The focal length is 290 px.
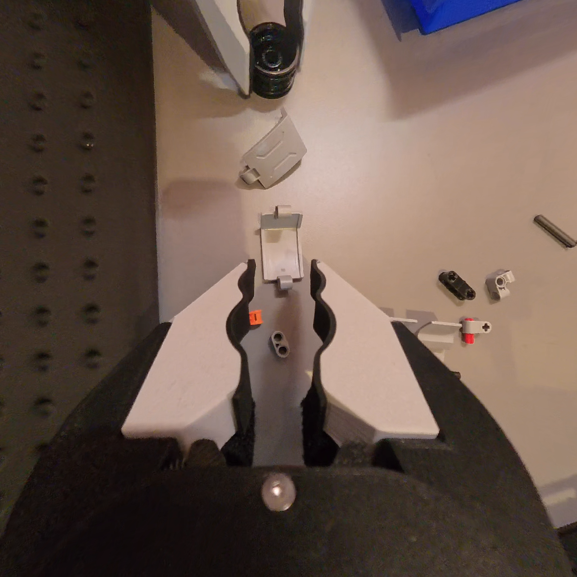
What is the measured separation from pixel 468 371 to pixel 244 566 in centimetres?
19.2

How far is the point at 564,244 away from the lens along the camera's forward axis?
0.664 feet

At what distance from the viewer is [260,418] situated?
0.170 meters

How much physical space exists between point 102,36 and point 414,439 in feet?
0.745

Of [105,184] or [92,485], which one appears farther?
[105,184]

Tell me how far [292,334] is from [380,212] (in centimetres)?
9.6

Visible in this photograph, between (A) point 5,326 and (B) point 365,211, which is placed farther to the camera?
(B) point 365,211

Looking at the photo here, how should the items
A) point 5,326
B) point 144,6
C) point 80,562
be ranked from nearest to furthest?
point 80,562 < point 5,326 < point 144,6

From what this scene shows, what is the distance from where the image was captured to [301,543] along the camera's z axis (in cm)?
4.3

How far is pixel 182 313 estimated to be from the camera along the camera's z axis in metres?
0.096

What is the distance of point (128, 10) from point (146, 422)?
0.212m

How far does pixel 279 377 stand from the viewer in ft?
0.569

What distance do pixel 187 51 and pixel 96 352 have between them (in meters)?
0.184

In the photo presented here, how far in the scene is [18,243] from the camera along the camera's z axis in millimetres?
141

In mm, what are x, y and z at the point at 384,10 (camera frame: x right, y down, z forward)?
(63, -184, 196)

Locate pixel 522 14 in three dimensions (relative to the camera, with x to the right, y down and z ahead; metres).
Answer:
(0.162, -0.190, 0.209)

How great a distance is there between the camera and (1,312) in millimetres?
138

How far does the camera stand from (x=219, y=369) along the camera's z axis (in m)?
0.076

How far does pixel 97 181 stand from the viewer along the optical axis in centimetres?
14.8

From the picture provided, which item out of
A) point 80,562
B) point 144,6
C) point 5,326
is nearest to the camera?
point 80,562

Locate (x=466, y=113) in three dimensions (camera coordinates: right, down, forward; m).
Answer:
(0.119, -0.117, 0.199)

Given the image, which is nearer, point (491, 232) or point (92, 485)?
point (92, 485)

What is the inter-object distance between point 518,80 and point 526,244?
114 mm
